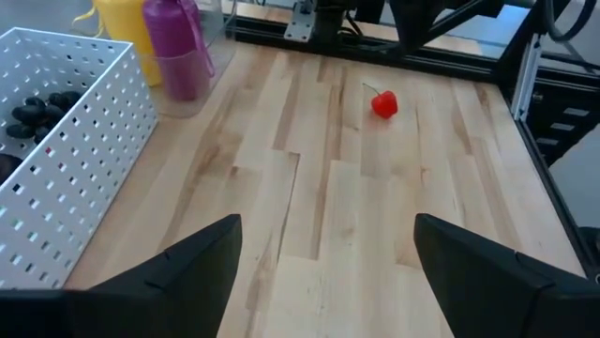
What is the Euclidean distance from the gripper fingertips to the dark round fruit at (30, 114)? Roughly 0.411 m.
